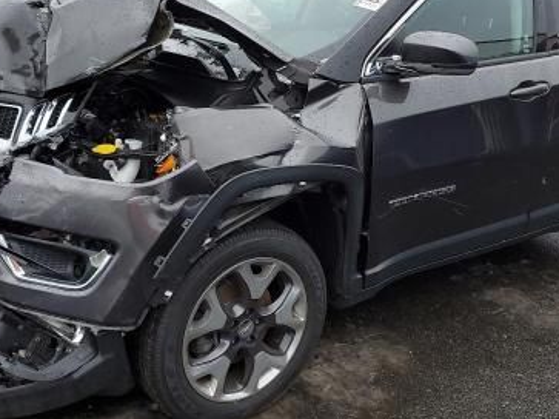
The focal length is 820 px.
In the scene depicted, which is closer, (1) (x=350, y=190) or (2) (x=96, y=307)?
(2) (x=96, y=307)

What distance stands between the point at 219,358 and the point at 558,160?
83.9 inches

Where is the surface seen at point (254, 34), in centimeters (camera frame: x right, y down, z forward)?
(-10, -71, 331)

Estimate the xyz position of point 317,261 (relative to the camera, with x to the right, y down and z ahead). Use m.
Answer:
(0.15, 0.20, 3.25)

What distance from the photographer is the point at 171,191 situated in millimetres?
2684

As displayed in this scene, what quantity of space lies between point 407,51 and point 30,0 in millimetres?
1509

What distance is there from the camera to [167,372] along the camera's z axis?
2.89 m

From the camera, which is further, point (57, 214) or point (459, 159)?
point (459, 159)

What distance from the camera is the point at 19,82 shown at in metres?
2.90

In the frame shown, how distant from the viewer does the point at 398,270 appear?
11.9 ft

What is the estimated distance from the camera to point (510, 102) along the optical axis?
12.5 feet

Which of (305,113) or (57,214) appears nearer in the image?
(57,214)

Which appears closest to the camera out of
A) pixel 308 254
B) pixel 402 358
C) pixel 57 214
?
pixel 57 214

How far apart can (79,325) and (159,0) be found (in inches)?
48.6

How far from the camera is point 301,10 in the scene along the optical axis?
3824 millimetres

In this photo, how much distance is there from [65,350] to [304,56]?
1544 mm

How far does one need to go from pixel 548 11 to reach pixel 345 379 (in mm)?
2093

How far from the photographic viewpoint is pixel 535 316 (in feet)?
14.4

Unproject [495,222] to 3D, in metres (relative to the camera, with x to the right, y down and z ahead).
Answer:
(1.05, 0.06, 4.01)

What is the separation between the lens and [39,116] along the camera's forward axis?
2862mm

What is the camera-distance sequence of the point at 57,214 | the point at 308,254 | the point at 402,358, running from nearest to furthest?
the point at 57,214
the point at 308,254
the point at 402,358

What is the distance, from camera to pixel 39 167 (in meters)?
2.70

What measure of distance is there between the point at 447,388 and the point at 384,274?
1.89 ft
